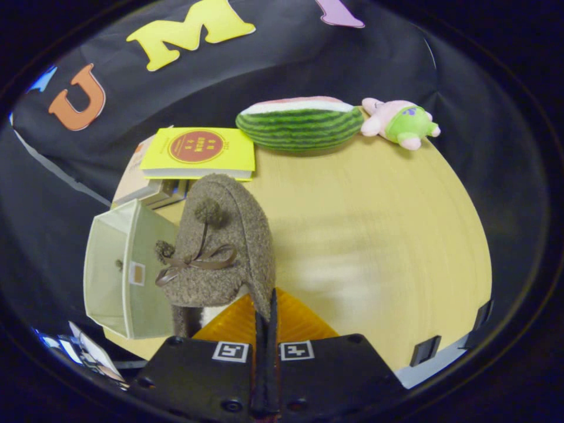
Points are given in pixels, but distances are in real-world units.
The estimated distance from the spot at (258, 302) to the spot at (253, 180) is 362 millimetres.
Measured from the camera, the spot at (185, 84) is 404 millimetres away.
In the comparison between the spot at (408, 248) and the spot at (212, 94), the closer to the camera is the spot at (408, 248).
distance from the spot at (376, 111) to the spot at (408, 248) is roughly 366 millimetres
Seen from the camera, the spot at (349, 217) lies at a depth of 347 millimetres.
